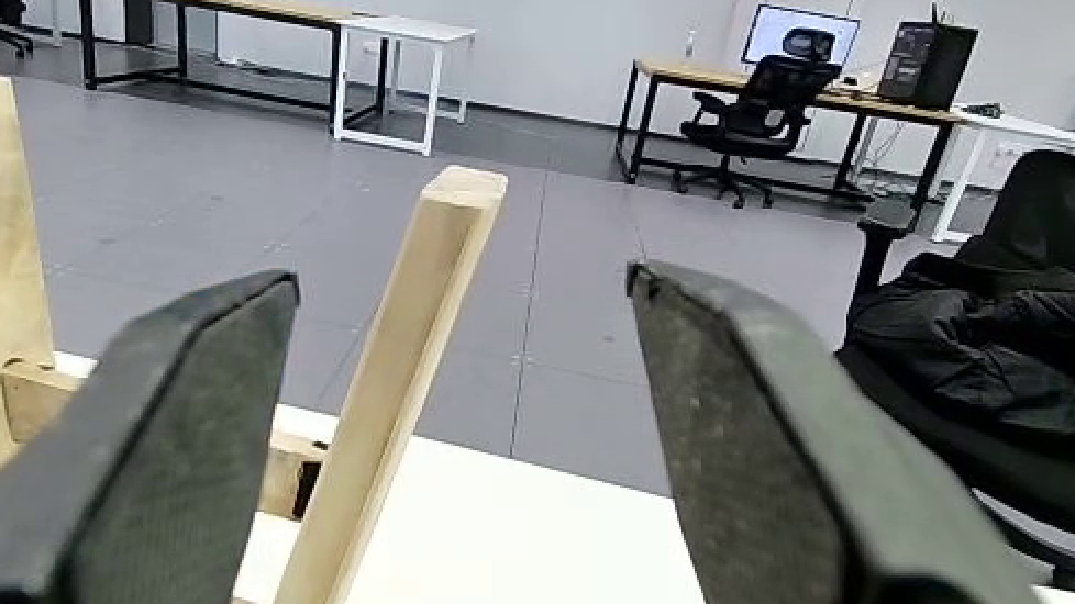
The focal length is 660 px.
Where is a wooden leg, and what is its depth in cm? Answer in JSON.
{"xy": [456, 211], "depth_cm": 13.9}
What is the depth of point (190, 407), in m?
0.07
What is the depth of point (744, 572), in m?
0.07
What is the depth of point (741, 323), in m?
0.07
